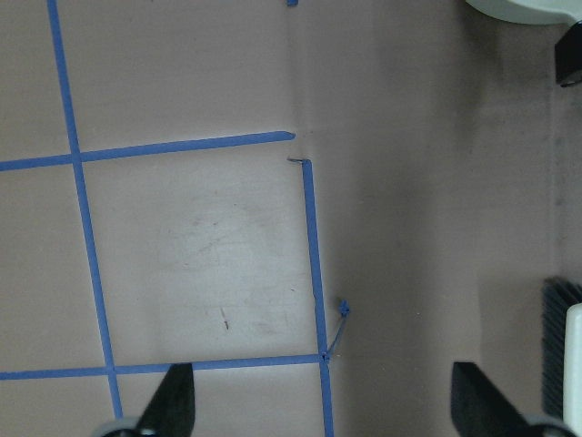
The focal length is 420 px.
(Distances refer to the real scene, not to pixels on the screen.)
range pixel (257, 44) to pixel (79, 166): 22.6 cm.
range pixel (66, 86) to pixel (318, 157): 27.0 cm.
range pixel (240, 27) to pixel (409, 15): 16.4 cm.
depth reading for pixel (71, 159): 44.5 cm.
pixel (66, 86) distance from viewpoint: 43.5 cm.
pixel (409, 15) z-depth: 40.2 cm.
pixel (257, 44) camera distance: 41.6 cm.
